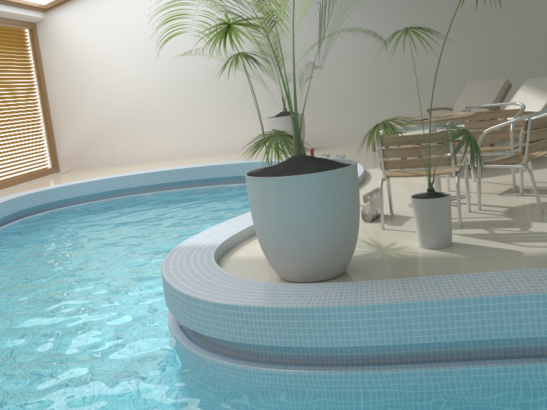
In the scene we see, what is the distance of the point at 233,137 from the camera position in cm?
1227

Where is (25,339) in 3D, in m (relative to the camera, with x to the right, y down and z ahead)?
(-1.58, 0.86, 4.07)

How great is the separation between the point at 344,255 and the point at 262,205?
545 millimetres

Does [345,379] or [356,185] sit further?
[356,185]

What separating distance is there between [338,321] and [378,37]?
8.16 metres

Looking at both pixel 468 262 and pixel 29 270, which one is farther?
pixel 29 270

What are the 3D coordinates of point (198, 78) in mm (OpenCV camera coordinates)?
(-1419, -2418, 12141)

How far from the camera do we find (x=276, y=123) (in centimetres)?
1089

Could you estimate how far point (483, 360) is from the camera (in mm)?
3097

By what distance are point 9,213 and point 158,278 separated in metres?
4.48

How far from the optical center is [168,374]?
131 inches

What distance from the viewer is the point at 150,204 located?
8962 millimetres

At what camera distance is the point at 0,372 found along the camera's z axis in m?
3.58

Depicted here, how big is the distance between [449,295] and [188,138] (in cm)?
982

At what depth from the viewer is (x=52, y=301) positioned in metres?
4.85

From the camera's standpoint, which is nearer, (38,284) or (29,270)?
(38,284)

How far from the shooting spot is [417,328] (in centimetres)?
305

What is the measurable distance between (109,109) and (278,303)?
1016 cm

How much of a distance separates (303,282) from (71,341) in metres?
1.49

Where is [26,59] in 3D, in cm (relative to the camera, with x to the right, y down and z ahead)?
(-493, -291, 1252)

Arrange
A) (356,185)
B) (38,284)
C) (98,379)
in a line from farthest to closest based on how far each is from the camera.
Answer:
(38,284)
(356,185)
(98,379)

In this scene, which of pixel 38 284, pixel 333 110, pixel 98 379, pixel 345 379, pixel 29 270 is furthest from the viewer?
pixel 333 110

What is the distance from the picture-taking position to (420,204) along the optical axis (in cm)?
411
